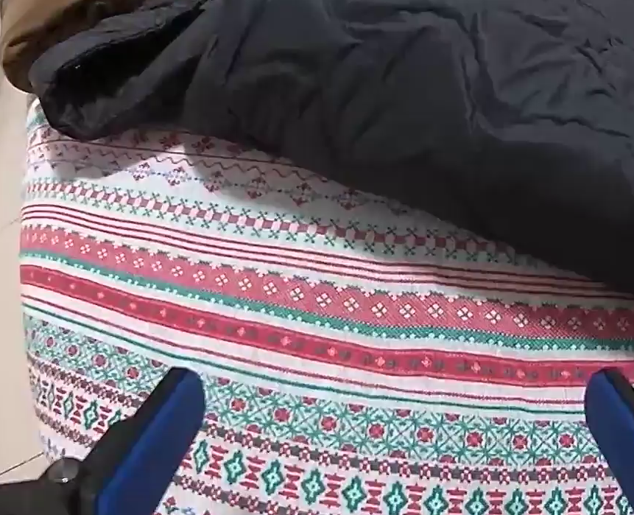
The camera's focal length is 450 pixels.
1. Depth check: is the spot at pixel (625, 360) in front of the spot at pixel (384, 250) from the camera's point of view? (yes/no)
yes
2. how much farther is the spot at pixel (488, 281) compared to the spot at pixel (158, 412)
Measured from the camera, the spot at pixel (488, 281) sits behind the spot at pixel (158, 412) by 116mm.
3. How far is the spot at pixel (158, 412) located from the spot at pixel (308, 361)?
The real-world distance between the spot at pixel (158, 412) and the spot at pixel (308, 361) is approximately 124mm.
